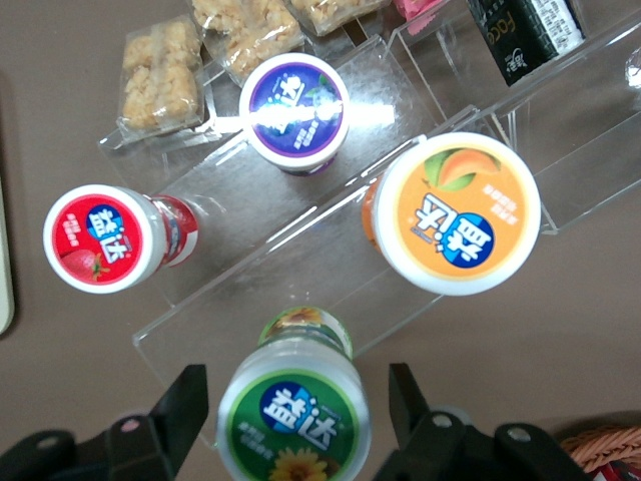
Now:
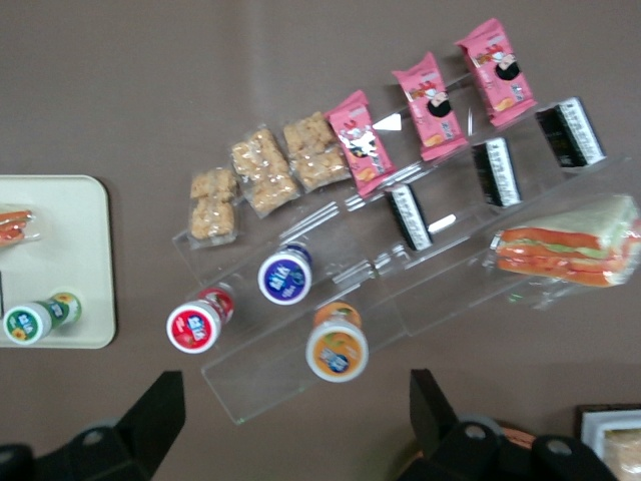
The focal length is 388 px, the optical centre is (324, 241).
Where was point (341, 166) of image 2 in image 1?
out of view
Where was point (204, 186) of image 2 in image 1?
[146, 48]
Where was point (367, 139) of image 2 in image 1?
out of view
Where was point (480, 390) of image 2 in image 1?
[615, 364]
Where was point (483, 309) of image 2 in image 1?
[608, 230]
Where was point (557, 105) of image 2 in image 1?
out of view
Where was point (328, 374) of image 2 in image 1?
[442, 274]
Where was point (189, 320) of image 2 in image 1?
[92, 217]
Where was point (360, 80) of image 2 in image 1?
out of view
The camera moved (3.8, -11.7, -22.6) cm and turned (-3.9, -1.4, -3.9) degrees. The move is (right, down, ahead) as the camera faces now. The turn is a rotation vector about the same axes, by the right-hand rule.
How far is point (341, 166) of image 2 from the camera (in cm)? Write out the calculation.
Same point in image 1: out of view, so can't triangulate
Depth by eye ≈ 50.3 cm
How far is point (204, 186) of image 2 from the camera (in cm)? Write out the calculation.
Same point in image 1: (146, 48)
Lens distortion: small
Corrected for the turn = (146, 48) rotated by (3.9, 1.4, 3.9) degrees = (166, 4)
Disparity in y = 4 - 186 = -182 px
Pixels from centre = 4 - 241 = -237 px
Depth = (focal length * move down - pixels from centre * move ahead) / disparity = (388 * (-11.7) - (-237) * (-22.6)) / (-182) = (-4539.6 - 5356.2) / (-182) = -9895.8 / (-182) = 54.4 cm
